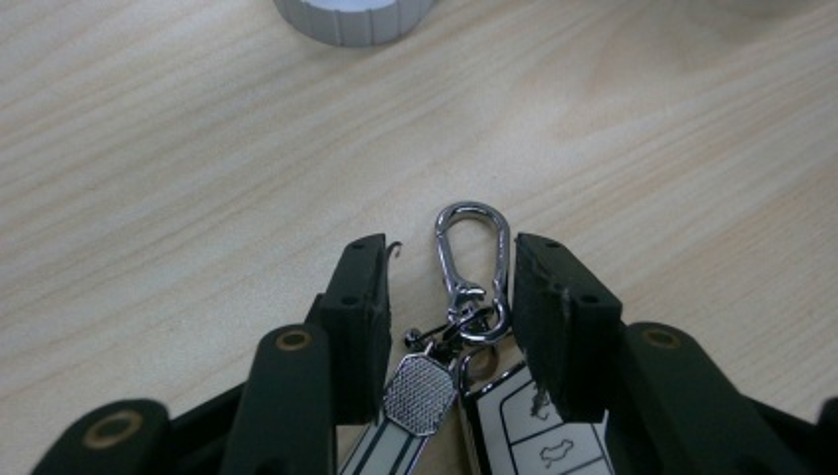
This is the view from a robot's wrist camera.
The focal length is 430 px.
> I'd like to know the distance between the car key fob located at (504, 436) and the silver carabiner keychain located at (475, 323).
27 millimetres
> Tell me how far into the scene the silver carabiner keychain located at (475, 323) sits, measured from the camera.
109 millimetres
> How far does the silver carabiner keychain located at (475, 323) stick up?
16 millimetres
